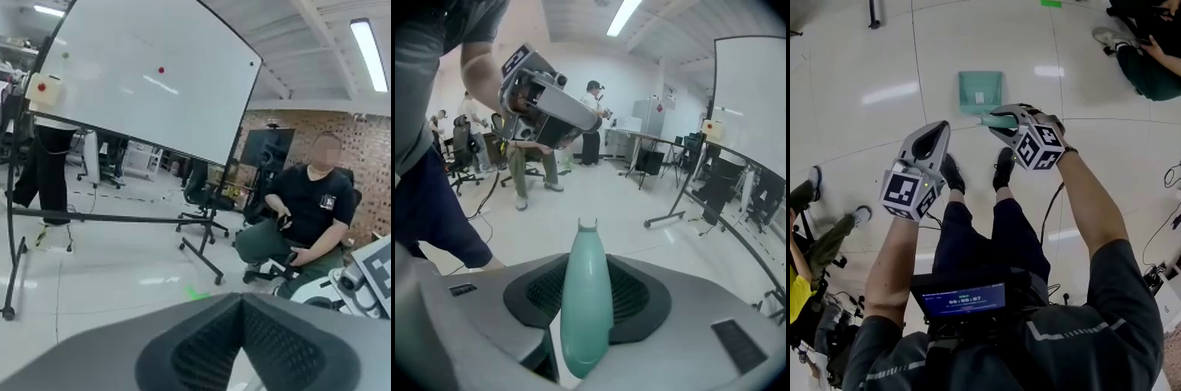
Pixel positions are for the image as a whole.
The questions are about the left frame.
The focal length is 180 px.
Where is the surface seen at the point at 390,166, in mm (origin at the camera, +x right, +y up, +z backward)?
(3618, 585, -2213)

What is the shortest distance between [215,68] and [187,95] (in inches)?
13.32

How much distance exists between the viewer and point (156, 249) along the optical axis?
1955 mm

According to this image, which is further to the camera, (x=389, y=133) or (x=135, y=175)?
(x=135, y=175)

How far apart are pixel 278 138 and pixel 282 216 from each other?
2713 mm

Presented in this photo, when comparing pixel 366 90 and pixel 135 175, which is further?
pixel 135 175

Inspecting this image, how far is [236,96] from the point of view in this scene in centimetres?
145.6

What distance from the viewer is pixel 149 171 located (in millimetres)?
5800

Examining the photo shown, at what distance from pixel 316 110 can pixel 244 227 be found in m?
3.404

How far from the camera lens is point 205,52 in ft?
3.913

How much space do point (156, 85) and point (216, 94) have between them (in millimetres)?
497

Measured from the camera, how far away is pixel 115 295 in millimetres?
1206

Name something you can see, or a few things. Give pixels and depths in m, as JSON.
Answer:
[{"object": "wheeled stand", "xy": [143, 74], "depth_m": 1.057}]

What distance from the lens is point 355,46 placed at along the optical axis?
1811 mm

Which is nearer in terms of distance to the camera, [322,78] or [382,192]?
[382,192]

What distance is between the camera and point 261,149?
386.0 cm

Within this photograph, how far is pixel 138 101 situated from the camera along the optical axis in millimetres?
1102

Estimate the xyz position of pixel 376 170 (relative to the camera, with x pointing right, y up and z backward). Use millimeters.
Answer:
(3444, 522, -2454)
